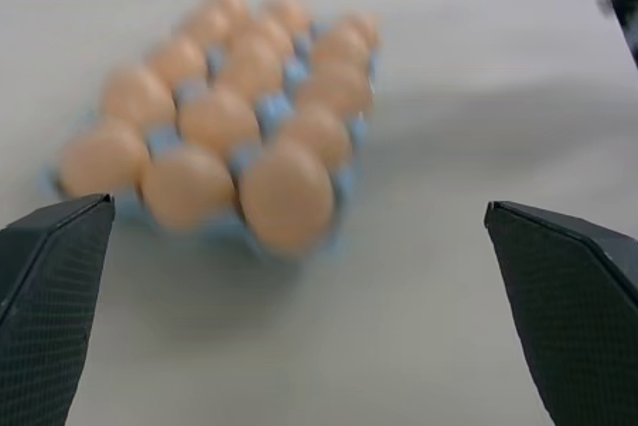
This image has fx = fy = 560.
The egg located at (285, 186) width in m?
0.039 m

